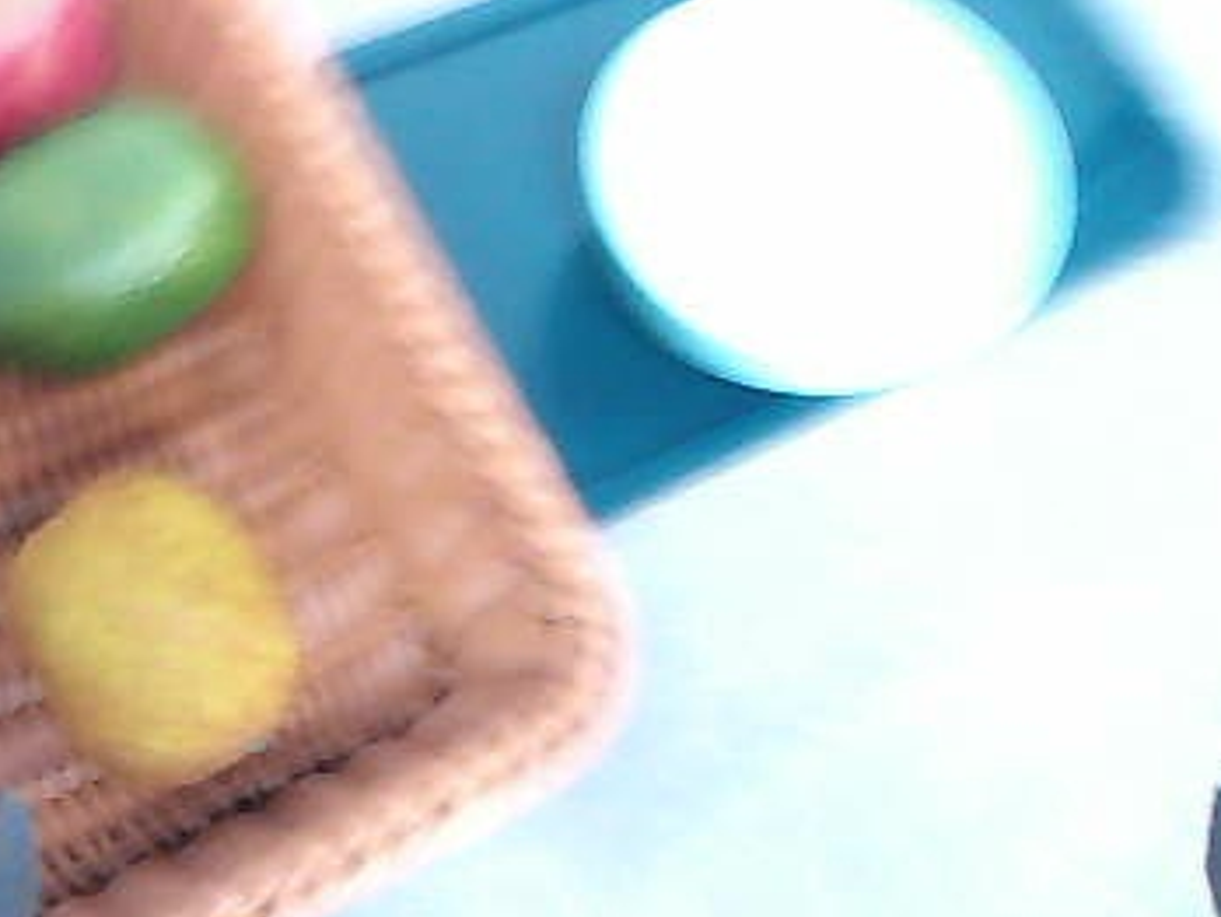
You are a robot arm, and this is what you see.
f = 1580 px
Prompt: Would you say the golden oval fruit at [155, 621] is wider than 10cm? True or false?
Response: False

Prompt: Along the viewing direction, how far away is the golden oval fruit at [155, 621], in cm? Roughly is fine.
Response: 35cm

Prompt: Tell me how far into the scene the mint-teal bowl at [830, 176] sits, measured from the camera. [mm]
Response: 452mm

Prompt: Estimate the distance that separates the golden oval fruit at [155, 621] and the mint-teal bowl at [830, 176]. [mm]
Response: 224mm

